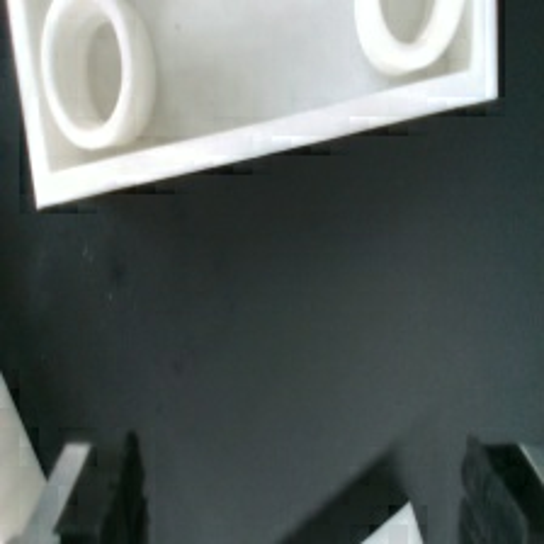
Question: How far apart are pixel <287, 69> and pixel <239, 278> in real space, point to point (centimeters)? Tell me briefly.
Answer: Straight-line distance, pixel <287, 69> to pixel <239, 278>: 5.4 centimeters.

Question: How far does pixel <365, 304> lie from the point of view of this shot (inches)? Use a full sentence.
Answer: Pixel <365, 304> has a depth from the camera of 6.7 inches.

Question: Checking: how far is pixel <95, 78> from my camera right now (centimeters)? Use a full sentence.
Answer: Seen from the camera, pixel <95, 78> lies at a depth of 16.0 centimeters.

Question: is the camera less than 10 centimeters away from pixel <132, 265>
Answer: no

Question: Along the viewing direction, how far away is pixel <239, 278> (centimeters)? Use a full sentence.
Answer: Seen from the camera, pixel <239, 278> lies at a depth of 17.0 centimeters.

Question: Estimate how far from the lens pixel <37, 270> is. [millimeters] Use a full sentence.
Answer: Seen from the camera, pixel <37, 270> lies at a depth of 172 millimeters.

